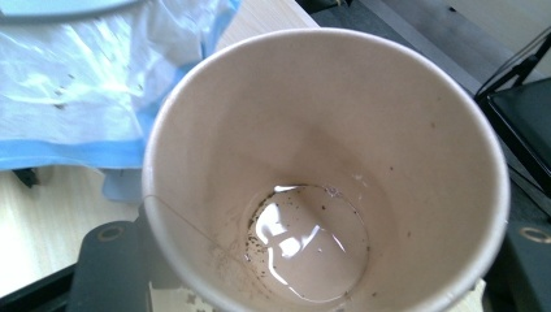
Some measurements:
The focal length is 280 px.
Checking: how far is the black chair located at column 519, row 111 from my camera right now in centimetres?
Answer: 79.2
